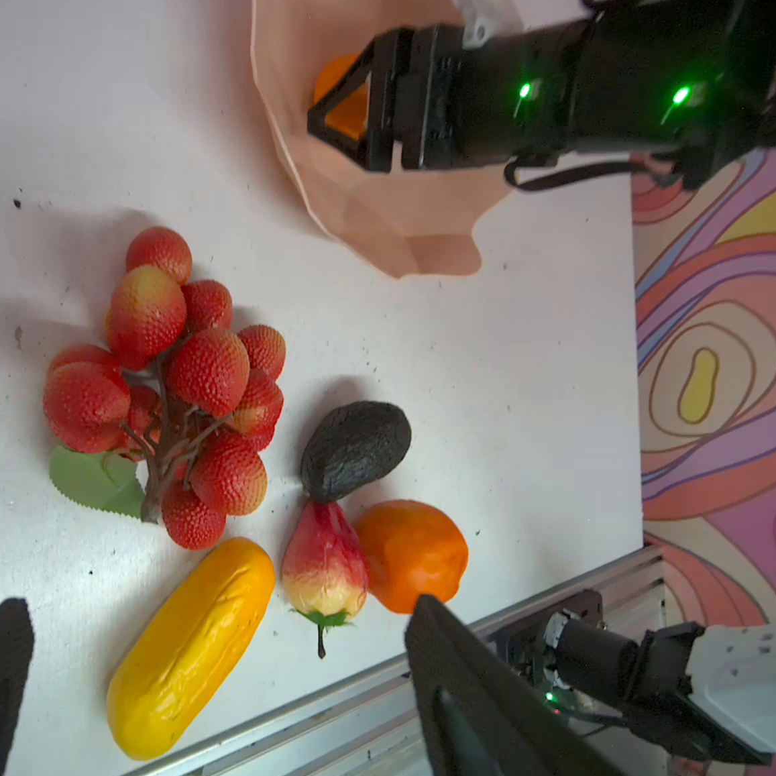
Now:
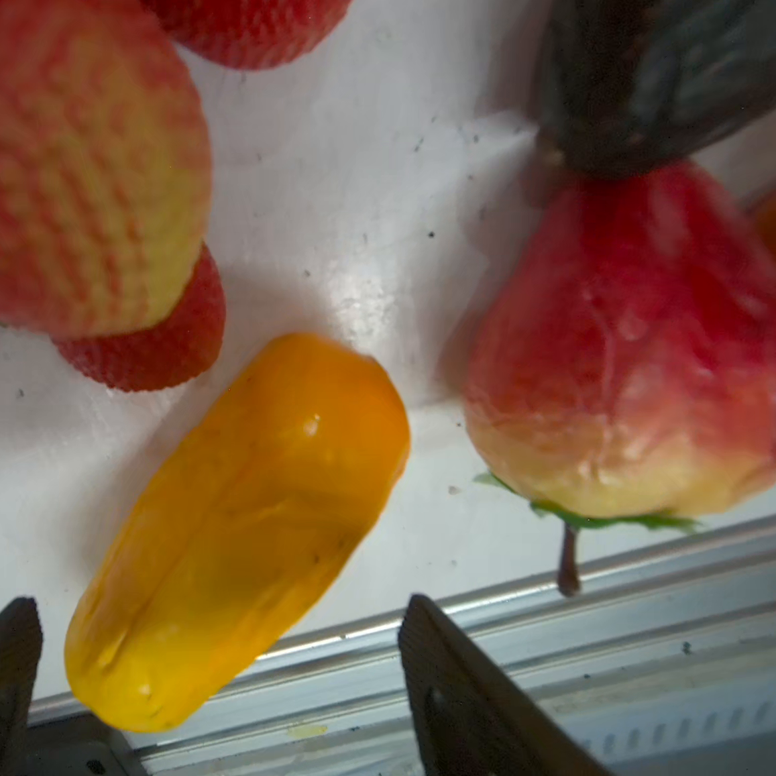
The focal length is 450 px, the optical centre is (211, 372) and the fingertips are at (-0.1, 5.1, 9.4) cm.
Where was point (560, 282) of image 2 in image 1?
[311, 531]
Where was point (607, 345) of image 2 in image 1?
[324, 550]
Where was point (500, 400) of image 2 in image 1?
[298, 569]
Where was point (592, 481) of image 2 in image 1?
[325, 595]
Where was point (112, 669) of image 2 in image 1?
[164, 685]
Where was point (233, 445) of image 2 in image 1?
[223, 573]
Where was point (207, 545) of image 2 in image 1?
[214, 614]
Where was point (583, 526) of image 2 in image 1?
[323, 626]
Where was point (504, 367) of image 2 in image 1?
[298, 558]
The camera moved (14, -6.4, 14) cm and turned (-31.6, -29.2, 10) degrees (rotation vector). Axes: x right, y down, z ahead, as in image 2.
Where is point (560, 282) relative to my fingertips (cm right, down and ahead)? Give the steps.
In image 1: (311, 531)
Lens distortion: small
Without the rotation = (311, 531) rotated by (31.6, 29.2, -10) degrees = (620, 228)
Disparity in x = 620 − 560 = 60 px
Pixels from centre = 620 − 211 = 409 px
Depth = (focal length × move right − pixels from centre × move ahead) / disparity = (450 × 14 − 409 × 14) / 60 = (6300 − 5726) / 60 = 574 / 60 = 9.6 cm
Right of the camera = (x − centre x) × depth / focal length = (560 − 211) × 9.6 / 450 = 7.4 cm
Down from the camera = (y − centre y) × depth / focal length = (282 − 372) × 9.6 / 450 = -1.9 cm
From the fingertips = (right, down, depth) − fingertips = (7.4, -1.9, 9.6) − (-0.1, 5.1, 9.4) = (7.5, -7.0, 0.2) cm
Would the fingertips close on that exact spot? no
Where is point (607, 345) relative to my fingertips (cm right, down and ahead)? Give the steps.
In image 1: (324, 550)
Lens distortion: small, but non-square pixels can throw off triangulation
Depth ≈ 8.3 cm
Right of the camera = (x − centre x) × depth / focal length = (607 − 211) × 8.3 / 450 = 7.3 cm
Down from the camera = (y − centre y) × depth / focal length = (345 − 372) × 8.3 / 450 = -0.5 cm
From the fingertips = (right, down, depth) − fingertips = (7.3, -0.5, 8.3) − (-0.1, 5.1, 9.4) = (7.4, -5.6, -1.1) cm
Would the fingertips close on that exact spot? no
